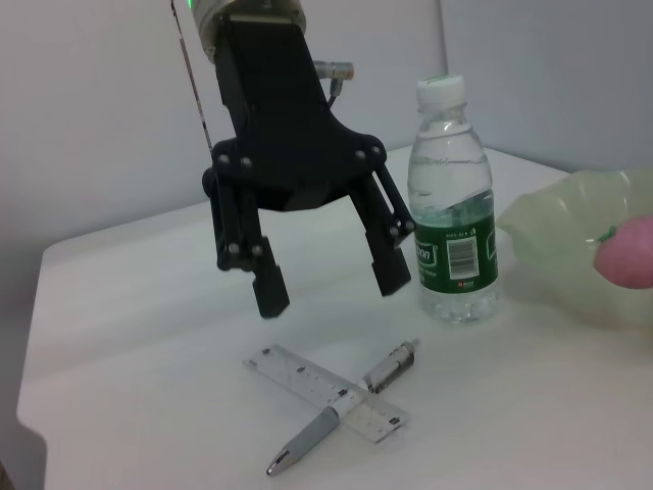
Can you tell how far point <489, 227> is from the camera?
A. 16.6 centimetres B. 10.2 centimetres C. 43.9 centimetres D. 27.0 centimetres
C

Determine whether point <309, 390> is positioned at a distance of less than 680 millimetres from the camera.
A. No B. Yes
B

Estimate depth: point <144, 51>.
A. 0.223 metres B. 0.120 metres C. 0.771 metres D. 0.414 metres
C

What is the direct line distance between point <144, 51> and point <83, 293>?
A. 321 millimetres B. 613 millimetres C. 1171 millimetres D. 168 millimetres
A

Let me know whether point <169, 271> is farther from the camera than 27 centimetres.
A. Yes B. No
A

